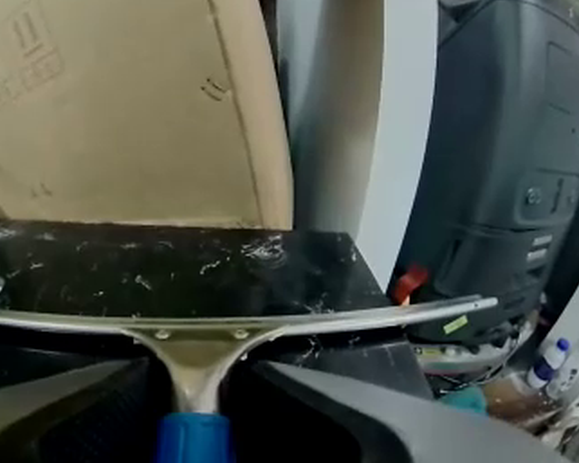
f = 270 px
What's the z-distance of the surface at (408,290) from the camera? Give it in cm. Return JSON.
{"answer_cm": 68.6}
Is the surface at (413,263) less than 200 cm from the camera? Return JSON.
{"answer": true}
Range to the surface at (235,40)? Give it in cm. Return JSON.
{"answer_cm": 16.2}
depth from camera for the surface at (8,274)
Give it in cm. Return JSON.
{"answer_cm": 13.3}
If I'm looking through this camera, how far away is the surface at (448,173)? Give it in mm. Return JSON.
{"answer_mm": 595}
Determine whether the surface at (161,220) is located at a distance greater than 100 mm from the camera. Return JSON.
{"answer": true}
